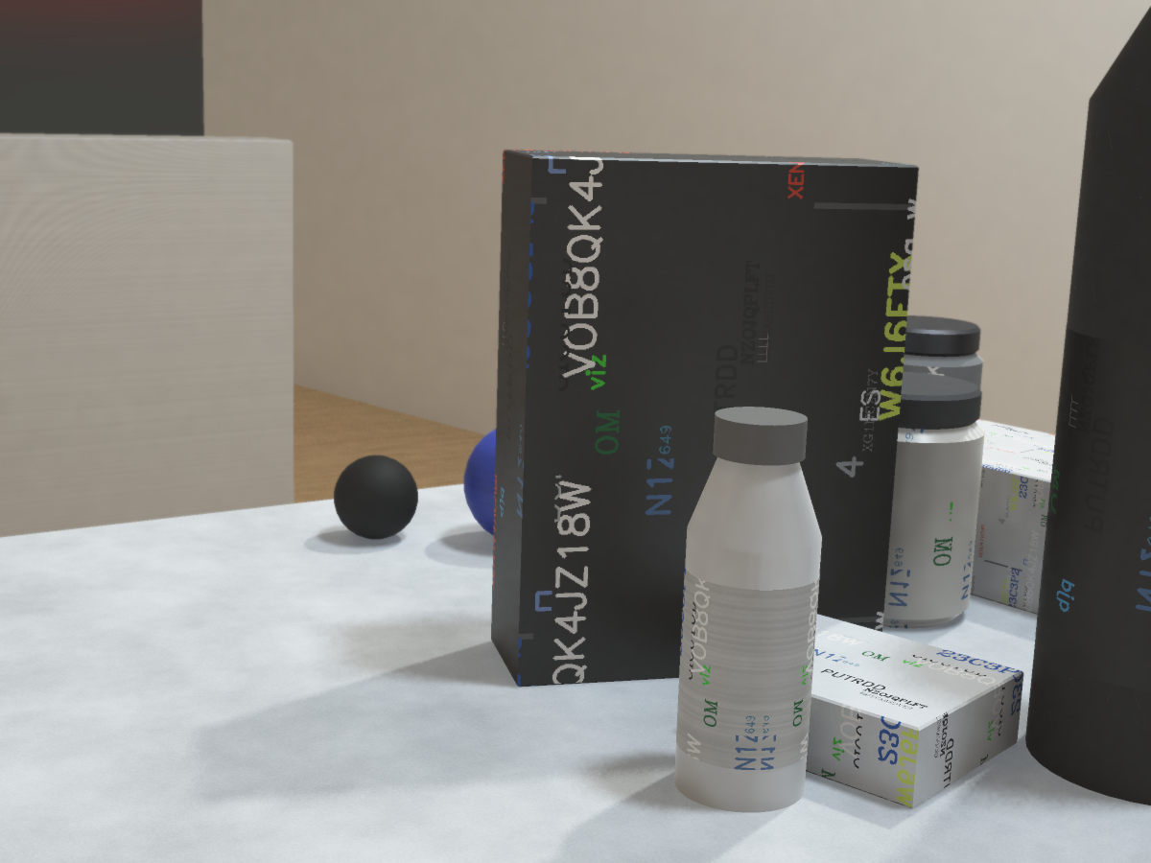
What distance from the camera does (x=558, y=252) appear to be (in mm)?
593

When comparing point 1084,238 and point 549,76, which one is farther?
point 549,76

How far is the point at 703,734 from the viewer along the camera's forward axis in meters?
0.524

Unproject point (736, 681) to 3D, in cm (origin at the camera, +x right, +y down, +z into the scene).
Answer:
(5.2, 8.1, 51.5)

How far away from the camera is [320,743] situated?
56.7 centimetres

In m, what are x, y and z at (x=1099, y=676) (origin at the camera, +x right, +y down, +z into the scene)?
(0.178, 0.083, 0.543)

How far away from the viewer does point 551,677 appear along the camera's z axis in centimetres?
62.8

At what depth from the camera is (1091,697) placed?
1.792 ft

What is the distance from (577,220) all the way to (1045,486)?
272mm

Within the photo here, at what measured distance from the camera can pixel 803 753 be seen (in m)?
0.532

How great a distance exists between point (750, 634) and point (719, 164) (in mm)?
188

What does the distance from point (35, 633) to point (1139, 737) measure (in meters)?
0.436

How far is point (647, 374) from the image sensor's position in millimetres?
611

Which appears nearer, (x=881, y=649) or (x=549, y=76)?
(x=881, y=649)

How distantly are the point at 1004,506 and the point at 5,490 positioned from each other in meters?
2.345

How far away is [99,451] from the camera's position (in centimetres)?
284.1
